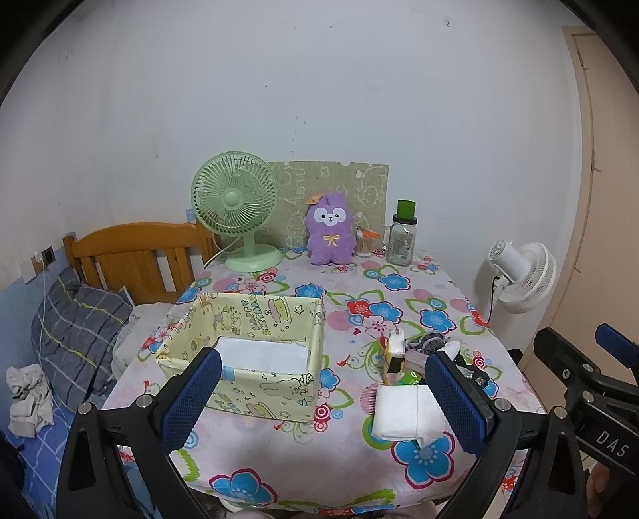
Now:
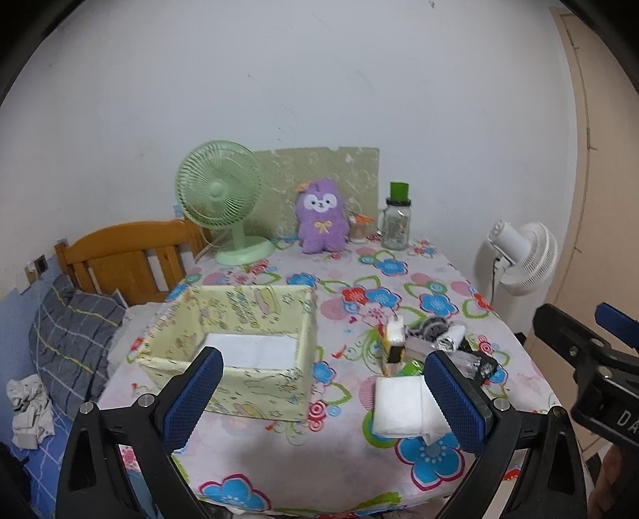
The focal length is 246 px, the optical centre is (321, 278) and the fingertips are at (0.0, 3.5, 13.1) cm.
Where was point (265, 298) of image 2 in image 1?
[278, 308]
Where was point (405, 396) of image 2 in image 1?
[403, 403]
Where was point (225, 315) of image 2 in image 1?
[238, 321]
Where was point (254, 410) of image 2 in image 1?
[265, 410]
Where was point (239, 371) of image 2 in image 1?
[256, 375]
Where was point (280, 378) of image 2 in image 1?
[293, 382]
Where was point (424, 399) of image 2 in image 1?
[420, 406]
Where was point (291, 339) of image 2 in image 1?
[300, 346]
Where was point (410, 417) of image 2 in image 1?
[406, 422]
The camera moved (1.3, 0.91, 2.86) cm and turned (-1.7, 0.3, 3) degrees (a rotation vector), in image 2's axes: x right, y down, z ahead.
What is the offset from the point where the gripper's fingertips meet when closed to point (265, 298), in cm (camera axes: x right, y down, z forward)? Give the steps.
In image 1: (278, 308)
Lens distortion: small
Corrected for the turn = (278, 308) rotated by (1.7, -0.3, -3) degrees = (278, 303)
Disparity in x = 278 - 265 = 13 px
Pixels from centre = 278 - 321 = -43 px
Depth = (focal length * move right - pixels from centre * move ahead) / disparity = (246 * 1.3 - (-43) * 2.86) / 13 = (319.8 - (-122.98)) / 13 = 442.78 / 13 = 34.1 cm
Right of the camera ≈ -7.9 cm
Down from the camera ≈ 2.7 cm
From the fingertips = (right, down, depth) - fingertips = (-7.9, 2.7, 34.1) - (0.0, 3.5, 13.1) = (-7.9, -0.8, 21.0) cm
Between the fingers? no
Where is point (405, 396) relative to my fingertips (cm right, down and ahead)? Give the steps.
In image 1: (403, 403)
Lens distortion: too large to triangulate
Depth by eye ≈ 23.6 cm
Right of the camera ≈ 9.2 cm
Down from the camera ≈ 12.9 cm
From the fingertips = (right, down, depth) - fingertips = (9.2, 12.9, 23.6) - (0.0, 3.5, 13.1) = (9.2, 9.4, 10.5) cm
Between the fingers? no
